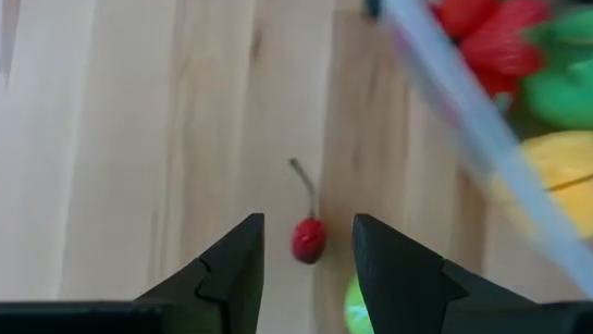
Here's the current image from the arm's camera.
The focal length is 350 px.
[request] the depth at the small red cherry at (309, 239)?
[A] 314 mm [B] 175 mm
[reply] B
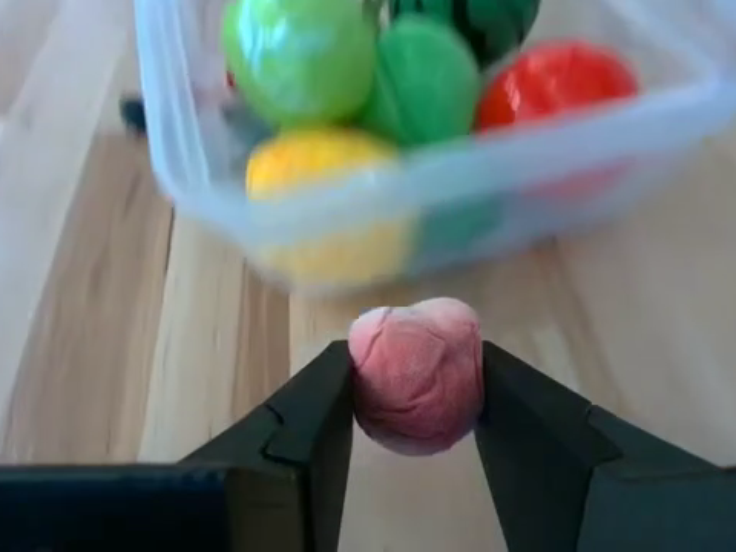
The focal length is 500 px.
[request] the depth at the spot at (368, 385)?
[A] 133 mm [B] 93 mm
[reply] B
